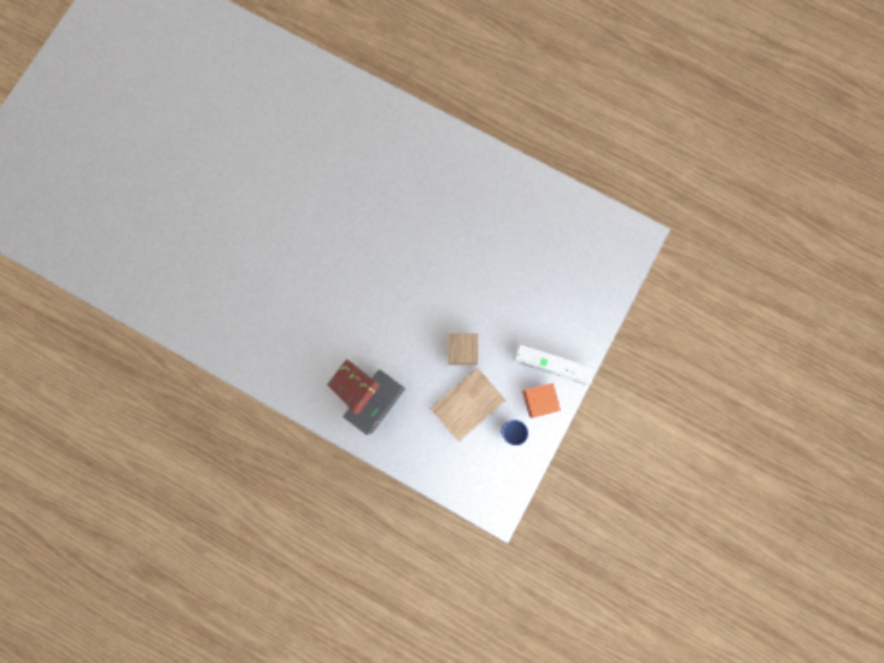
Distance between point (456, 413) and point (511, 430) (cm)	11
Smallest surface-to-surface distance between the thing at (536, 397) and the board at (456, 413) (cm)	3
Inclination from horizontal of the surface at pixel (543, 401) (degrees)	0
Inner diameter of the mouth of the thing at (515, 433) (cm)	4
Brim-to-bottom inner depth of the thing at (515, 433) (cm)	5
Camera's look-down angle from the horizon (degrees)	82
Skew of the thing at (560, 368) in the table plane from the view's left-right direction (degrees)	18
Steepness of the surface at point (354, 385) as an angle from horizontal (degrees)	54
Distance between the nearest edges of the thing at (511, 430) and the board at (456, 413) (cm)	3
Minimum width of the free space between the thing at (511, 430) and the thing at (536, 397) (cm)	2
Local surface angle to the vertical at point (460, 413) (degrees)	90
